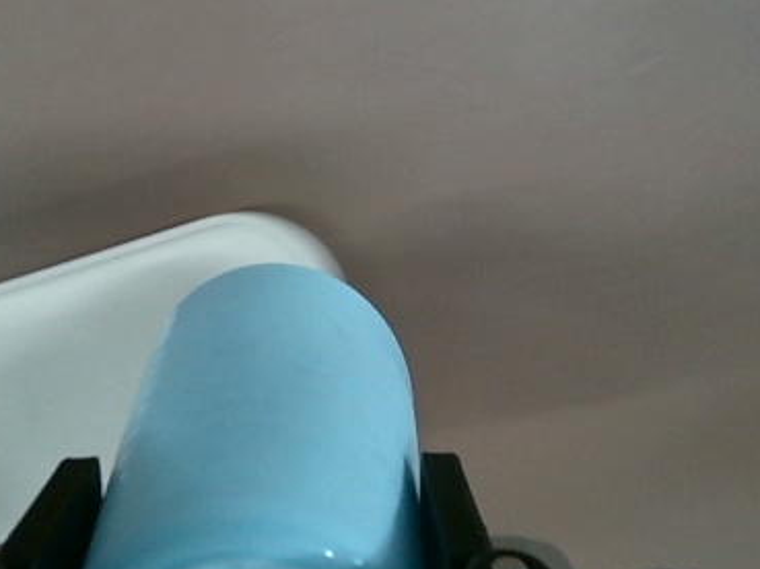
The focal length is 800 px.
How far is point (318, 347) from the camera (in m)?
0.175
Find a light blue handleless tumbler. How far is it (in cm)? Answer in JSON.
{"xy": [256, 549], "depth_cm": 11.9}
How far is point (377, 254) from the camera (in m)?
0.281
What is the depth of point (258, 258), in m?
0.277
